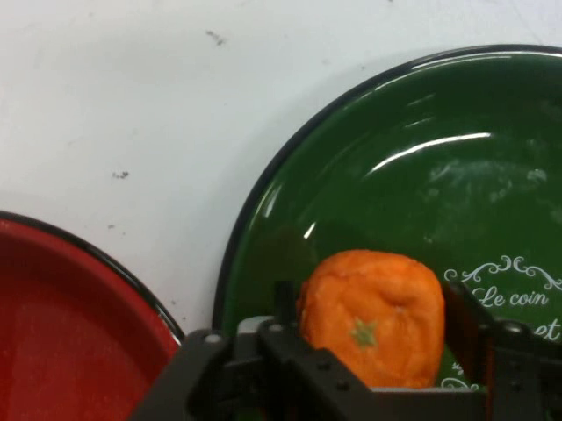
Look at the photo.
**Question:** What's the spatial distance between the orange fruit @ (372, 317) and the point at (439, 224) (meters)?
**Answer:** Close to 0.082 m.

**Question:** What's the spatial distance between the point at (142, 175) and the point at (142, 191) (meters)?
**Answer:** Close to 0.008 m.

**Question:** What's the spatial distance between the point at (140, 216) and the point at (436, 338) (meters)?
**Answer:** Close to 0.144 m.

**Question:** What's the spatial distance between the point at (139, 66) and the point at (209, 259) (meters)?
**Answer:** Close to 0.102 m.

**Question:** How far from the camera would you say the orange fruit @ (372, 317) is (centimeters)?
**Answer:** Its depth is about 16.3 cm.

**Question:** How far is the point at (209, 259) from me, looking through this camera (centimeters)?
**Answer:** 23.9 cm.

